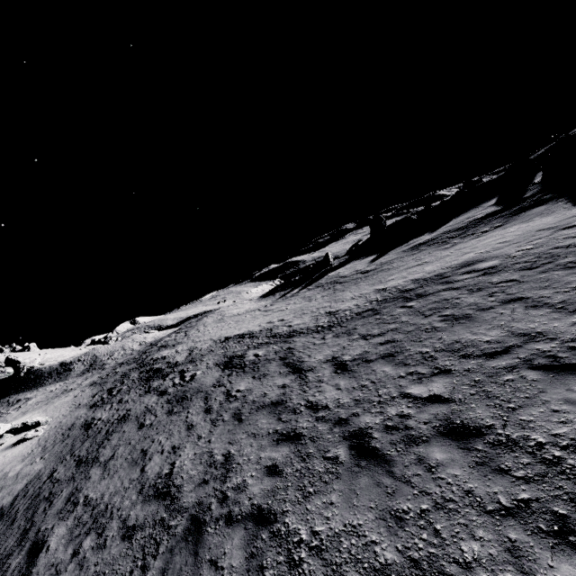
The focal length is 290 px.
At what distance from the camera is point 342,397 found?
833 centimetres

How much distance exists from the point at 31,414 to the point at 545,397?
32.5 m

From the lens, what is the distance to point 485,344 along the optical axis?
7.47m

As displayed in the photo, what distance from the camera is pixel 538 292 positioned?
28.6 ft

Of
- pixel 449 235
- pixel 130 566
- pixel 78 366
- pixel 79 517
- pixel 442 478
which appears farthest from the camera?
pixel 78 366

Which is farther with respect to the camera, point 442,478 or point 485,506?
point 442,478

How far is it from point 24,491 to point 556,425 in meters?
18.8

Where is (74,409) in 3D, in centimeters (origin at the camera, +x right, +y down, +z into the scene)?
(-1556, 881, 2097)

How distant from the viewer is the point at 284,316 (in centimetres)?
2395

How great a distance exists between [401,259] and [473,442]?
2361 cm

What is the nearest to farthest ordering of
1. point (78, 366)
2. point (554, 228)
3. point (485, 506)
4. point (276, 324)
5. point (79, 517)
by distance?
point (485, 506)
point (79, 517)
point (554, 228)
point (276, 324)
point (78, 366)

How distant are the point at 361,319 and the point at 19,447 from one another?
21.3m

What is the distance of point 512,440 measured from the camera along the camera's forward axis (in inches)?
185

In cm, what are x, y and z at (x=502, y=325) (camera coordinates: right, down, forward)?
(592, 103, 794)

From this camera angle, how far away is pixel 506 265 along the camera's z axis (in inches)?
480

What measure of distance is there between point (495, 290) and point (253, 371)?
10.7m

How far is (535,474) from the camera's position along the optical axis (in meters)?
4.06

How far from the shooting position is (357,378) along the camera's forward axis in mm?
8984

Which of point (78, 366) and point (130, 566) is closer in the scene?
point (130, 566)

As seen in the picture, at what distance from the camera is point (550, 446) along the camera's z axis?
14.1 ft

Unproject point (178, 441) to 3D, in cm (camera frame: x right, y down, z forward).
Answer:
(-405, 569, 1067)

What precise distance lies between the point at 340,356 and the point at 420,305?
4320 mm

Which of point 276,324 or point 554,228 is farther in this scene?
point 276,324
